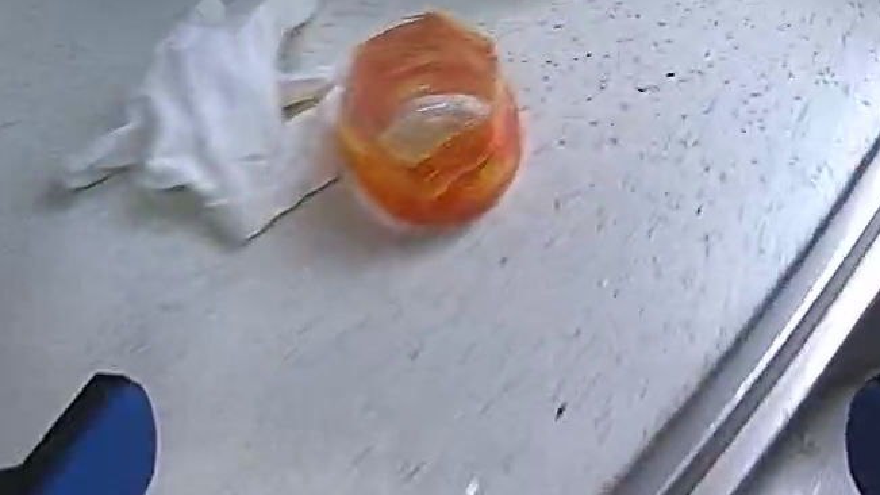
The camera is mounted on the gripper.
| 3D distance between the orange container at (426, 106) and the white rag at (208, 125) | 9.2 cm |
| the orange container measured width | 6.0 cm |
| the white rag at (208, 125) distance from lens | 29.3 cm |
